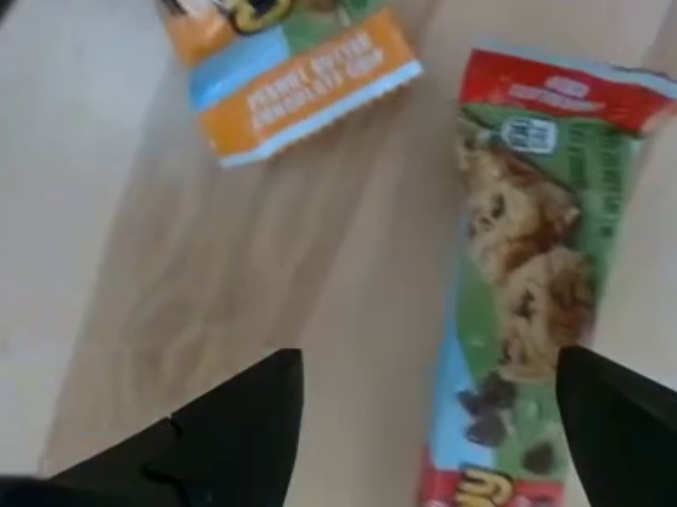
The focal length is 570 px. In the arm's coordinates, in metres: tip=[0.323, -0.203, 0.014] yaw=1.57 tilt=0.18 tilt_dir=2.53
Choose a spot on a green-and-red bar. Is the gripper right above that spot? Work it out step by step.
Green-and-red bar: at (529, 307)
Spot straight below the gripper: (416, 341)
Gap right in the image ~ 0.020 m
Gap up in the image ~ 0.012 m
Image right, in the arm's axes = (cos(yaw), sin(yaw)) = (cos(1.57), sin(1.57)) = (0.001, 1.000)
Image up, in the arm's axes = (-sin(yaw), cos(yaw)) = (-1.000, 0.001)
Move = gap right * image right + gap up * image up = 0.020 * (0.001, 1.000) + 0.012 * (-1.000, 0.001) = (-0.012, 0.020) m
Target = tip + move = (0.323, -0.203) + (-0.012, 0.020) = (0.311, -0.183) m
Length of the move = sqrt((-0.012)**2 + 0.020**2) = 0.023 m
Lined up (within 0.02 m)? 0.023 >= 0.02, so no
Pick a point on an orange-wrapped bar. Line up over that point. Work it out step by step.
Orange-wrapped bar: at (285, 37)
Spot straight below the gripper: (416, 341)
Gap right in the image ~ -0.027 m
Gap up in the image ~ 0.063 m
Image right, in the arm's axes = (cos(yaw), sin(yaw)) = (cos(1.57), sin(1.57)) = (0.001, 1.000)
Image up, in the arm's axes = (-sin(yaw), cos(yaw)) = (-1.000, 0.001)
Move = gap right * image right + gap up * image up = -0.027 * (0.001, 1.000) + 0.063 * (-1.000, 0.001) = (-0.063, -0.027) m
Target = tip + move = (0.323, -0.203) + (-0.063, -0.027) = (0.260, -0.230) m
Length of the move = sqrt((-0.063)**2 + (-0.027)**2) = 0.069 m
Already lined up (within 0.02 m)? 0.069 >= 0.02, so no
